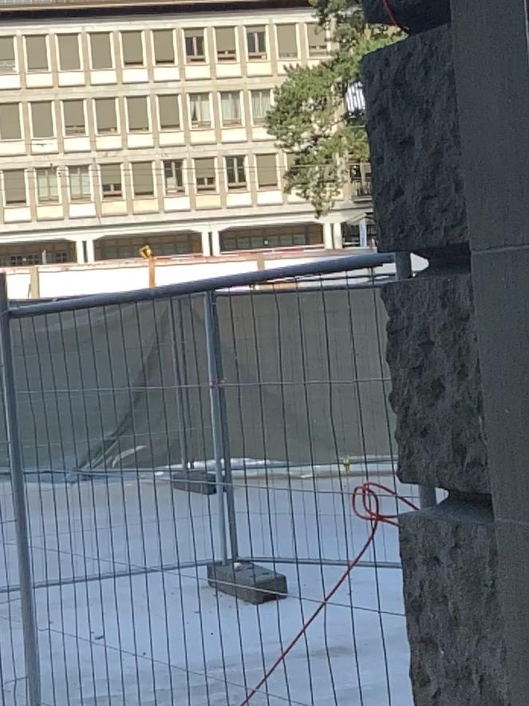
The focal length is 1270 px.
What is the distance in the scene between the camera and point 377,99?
8.95ft

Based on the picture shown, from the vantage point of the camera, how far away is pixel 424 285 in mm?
2539

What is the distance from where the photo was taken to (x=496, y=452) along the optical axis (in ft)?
8.02

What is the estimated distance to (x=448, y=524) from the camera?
8.71ft

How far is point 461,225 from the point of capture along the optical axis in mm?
2446

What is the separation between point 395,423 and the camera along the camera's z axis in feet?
8.87
